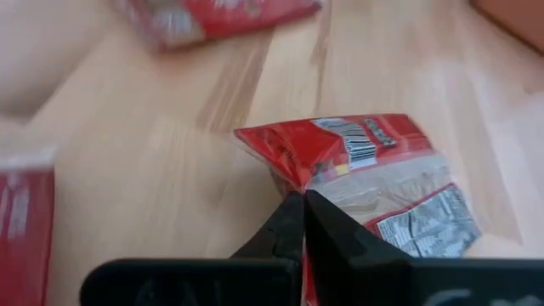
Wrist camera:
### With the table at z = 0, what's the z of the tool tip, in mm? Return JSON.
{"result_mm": 38}

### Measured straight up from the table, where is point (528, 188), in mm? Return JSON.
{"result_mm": 0}

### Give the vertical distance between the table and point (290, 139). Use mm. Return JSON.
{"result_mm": 30}

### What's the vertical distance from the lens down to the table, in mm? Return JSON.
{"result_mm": 130}

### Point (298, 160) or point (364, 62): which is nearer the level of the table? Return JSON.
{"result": "point (364, 62)"}

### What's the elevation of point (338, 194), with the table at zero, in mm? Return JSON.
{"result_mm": 27}

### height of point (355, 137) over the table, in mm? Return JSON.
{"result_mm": 31}

